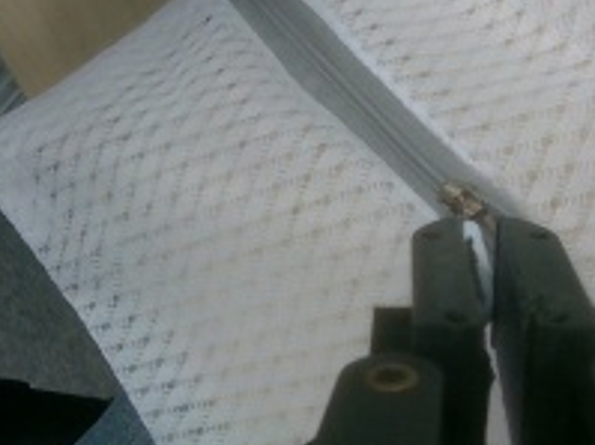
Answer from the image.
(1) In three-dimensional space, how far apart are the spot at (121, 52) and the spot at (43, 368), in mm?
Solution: The distance is about 944 mm.
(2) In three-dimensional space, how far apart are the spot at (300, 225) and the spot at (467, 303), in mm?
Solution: The distance is about 89 mm.
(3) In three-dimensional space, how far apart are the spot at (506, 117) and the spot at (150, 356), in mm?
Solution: The distance is about 108 mm.
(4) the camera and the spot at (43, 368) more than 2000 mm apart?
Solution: No
